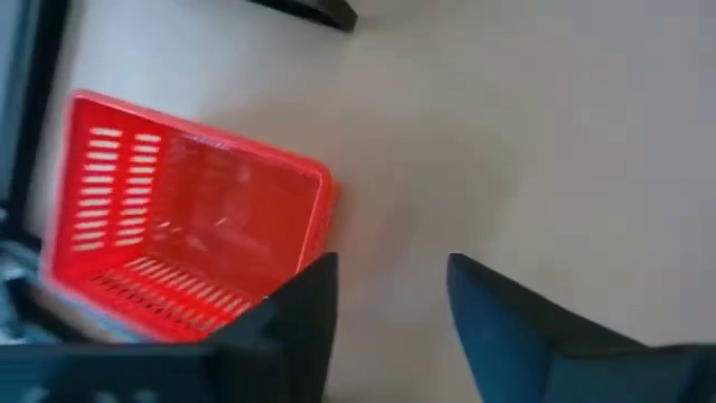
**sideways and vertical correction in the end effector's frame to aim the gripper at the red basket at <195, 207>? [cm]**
Left by 13.0 cm, down by 3.5 cm

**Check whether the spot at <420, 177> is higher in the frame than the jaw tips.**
Yes

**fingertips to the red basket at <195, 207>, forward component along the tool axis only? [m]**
0.147 m

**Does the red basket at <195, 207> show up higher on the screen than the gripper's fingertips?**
Yes

